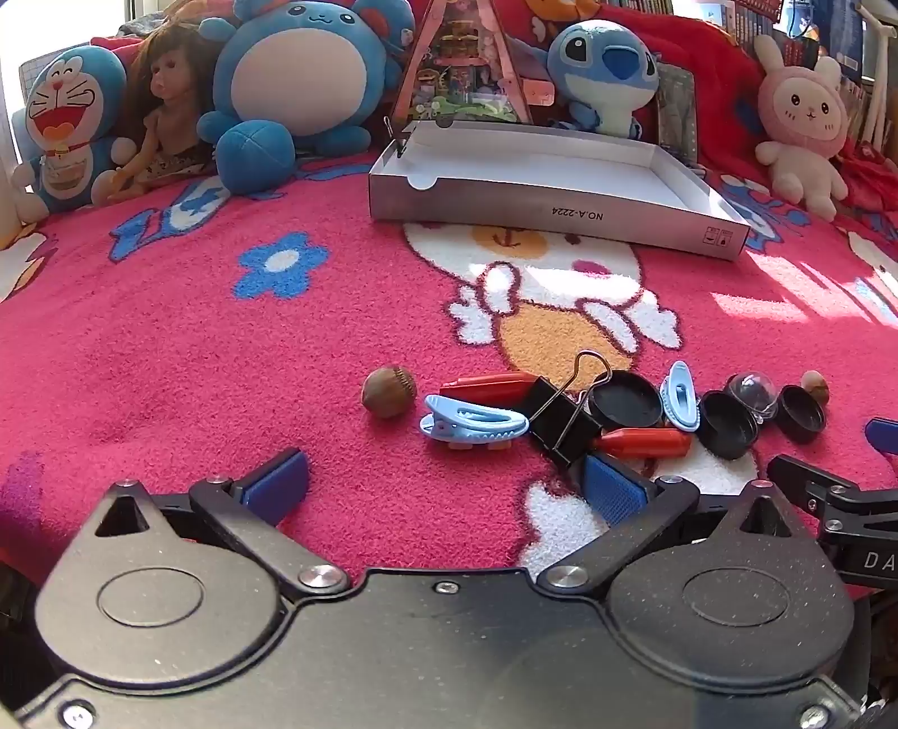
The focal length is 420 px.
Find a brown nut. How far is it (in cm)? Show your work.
Position in the image: (389, 391)
Edge pixels: (361, 400), (415, 385)
Size in the image = sqrt((415 - 361)^2 + (400 - 385)^2) = 56 px
Physical size ≈ 2.2 cm
Depth = focal length * physical size / size in the image = 420 * 2.2 / 56 = 16.5 cm
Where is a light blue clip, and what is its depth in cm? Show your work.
Position in the image: (475, 424)
Edge pixels: (469, 449), (478, 404)
Size in the image = sqrt((478 - 469)^2 + (449 - 404)^2) = 46 px
Physical size ≈ 1.7 cm
Depth = focal length * physical size / size in the image = 420 * 1.7 / 46 = 15.5 cm
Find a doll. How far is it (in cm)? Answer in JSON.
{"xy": [163, 112], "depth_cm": 36.5}
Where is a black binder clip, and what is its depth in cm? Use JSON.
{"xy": [562, 421], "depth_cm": 15.3}
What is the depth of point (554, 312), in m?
0.219
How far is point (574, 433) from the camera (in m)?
0.149
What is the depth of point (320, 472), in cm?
14.7
